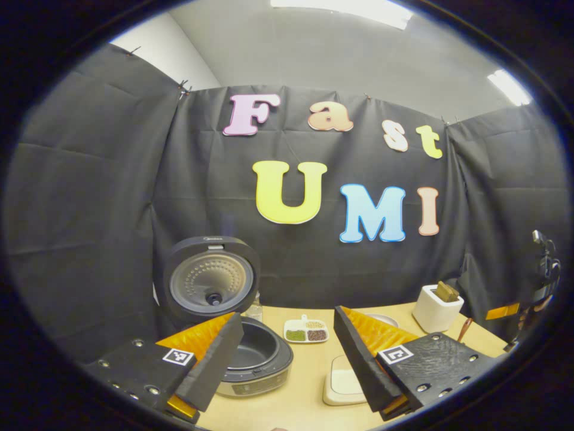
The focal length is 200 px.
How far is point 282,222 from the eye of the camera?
89.6 centimetres

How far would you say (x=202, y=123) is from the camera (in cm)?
89.2

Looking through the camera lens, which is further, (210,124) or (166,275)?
(210,124)

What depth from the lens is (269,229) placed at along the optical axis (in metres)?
0.890

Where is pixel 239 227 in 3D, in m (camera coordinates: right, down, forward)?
(-0.225, 0.065, 0.882)

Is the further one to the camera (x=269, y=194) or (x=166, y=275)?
(x=269, y=194)

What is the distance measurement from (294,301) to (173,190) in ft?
2.985

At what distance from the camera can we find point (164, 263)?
0.332 metres

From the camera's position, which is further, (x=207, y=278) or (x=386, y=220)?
(x=386, y=220)

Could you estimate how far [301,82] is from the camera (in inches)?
37.52

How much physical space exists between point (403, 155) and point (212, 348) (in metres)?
1.212

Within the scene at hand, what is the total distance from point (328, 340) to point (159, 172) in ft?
4.010

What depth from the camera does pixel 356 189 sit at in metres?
0.915

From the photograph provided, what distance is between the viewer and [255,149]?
2.997 feet

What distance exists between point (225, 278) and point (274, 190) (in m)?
0.564

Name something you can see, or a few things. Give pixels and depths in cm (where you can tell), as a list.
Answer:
- counter [304,389]
- rice cooker [256,360]: 36.6 cm
- cooker lid [210,281]: 42.8 cm

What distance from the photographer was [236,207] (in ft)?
2.914

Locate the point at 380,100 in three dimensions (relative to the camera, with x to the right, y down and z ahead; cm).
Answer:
(60.6, -85.7, 92.1)
